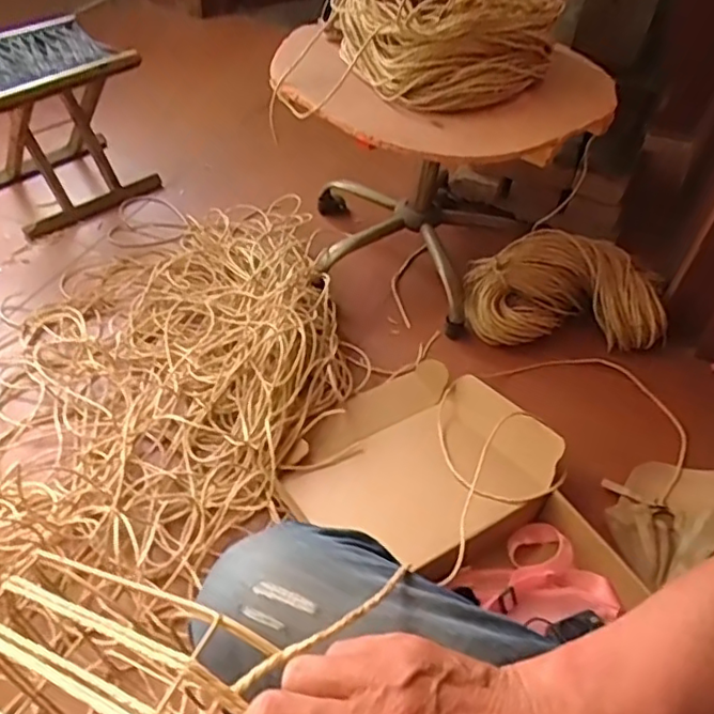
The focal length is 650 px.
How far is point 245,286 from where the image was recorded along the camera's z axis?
1172 mm

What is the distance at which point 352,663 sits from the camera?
30.0 centimetres

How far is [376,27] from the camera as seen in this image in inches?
35.60

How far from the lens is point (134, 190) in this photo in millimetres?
1387

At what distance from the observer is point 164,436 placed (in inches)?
40.14

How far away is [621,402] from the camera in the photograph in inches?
45.78

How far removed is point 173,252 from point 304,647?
1081 mm

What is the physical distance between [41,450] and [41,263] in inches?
17.92

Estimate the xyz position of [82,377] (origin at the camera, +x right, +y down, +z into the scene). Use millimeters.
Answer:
(-446, 34, 1066)

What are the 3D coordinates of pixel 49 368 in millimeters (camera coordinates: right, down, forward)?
(-507, 19, 1079)

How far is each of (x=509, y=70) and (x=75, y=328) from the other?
2.672ft

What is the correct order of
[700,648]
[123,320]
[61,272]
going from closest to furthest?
[700,648], [123,320], [61,272]

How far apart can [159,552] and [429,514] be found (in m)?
0.378

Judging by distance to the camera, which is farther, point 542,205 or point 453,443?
point 542,205

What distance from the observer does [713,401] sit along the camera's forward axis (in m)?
1.155

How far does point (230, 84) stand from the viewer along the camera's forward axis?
1.756 m

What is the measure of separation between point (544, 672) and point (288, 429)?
74.2 cm

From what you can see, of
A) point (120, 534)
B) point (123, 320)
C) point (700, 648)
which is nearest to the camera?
point (700, 648)

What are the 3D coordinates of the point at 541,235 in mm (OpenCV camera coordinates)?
(335, -220, 1189)

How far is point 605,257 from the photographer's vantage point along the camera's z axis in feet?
4.004

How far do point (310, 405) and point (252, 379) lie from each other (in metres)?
0.102

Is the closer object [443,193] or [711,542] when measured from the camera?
[711,542]

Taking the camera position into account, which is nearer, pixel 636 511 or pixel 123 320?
pixel 636 511
